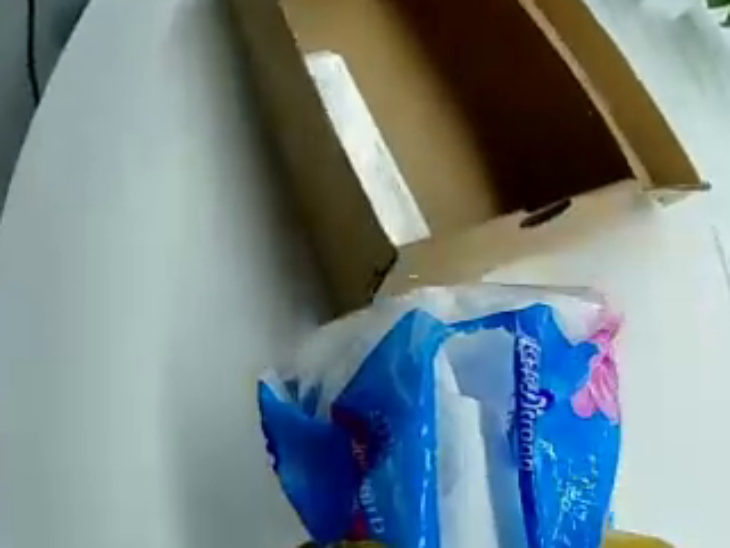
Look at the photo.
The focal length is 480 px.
**How far does the long white carton at (x=362, y=144) lie from the point of view of this shot? Answer in a sentence.**
The scene depth at the long white carton at (x=362, y=144) is 21.2 cm.

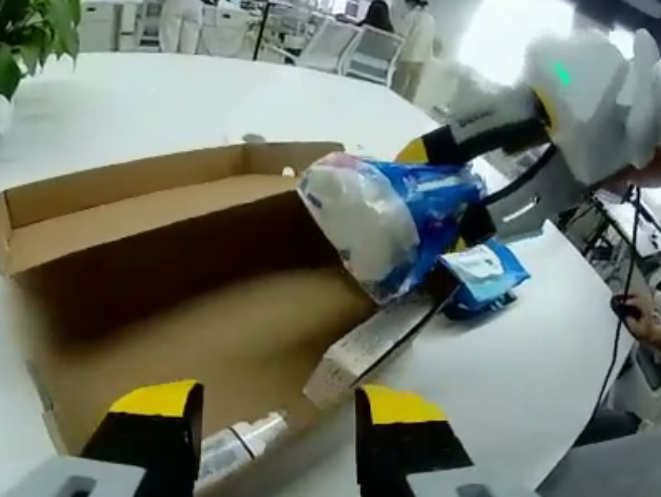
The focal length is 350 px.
**How far does the spot at (x=449, y=88) lie from the point of view of this shot? Tell me briefly.**
The scene depth at the spot at (x=449, y=88) is 375.0 cm.

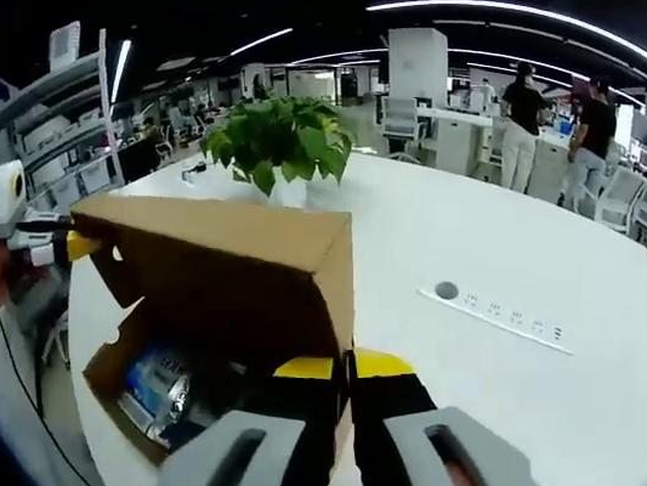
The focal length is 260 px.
**How far does the spot at (x=209, y=69) lie from the point of view of this shot? Tell me briefly.**
The scene depth at the spot at (x=209, y=69) is 459.5 cm.

